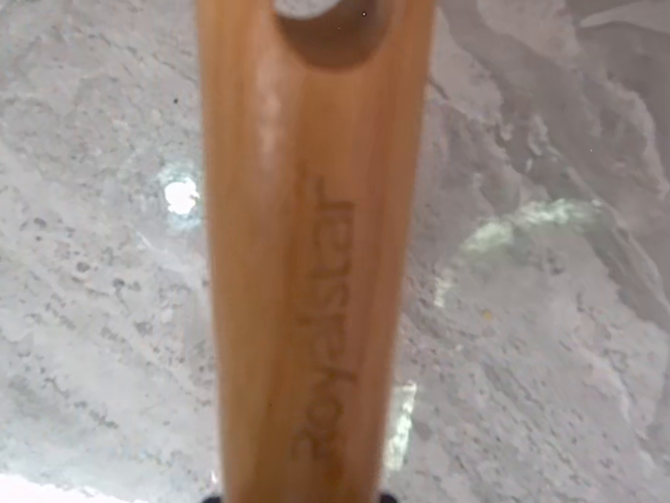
[request] Camera-to-pixel column 611, row 269 range? Reply in plain English.
[reply] About 5.5 inches from the camera.
[request] please estimate depth for pixel column 486, row 164
Reply in plain English.
[reply] Approximately 5.3 inches.
[request] Tell me the distance from the viewpoint to pixel column 201, row 377. Reply in plain English.
[reply] About 5.6 inches from the camera.
[request] Estimate the camera's range to pixel column 662, row 422. Reply in plain English.
[reply] Depth: 5.9 inches.
[request] For this image, determine the depth of pixel column 613, row 28. Reply in plain English.
[reply] Approximately 5.1 inches.
[request] What's the depth to pixel column 156, row 383? Reply in plain English.
[reply] Approximately 5.6 inches.
[request] Guess how far pixel column 645, row 408 is from the lens. Reply in plain English.
[reply] 5.8 inches.
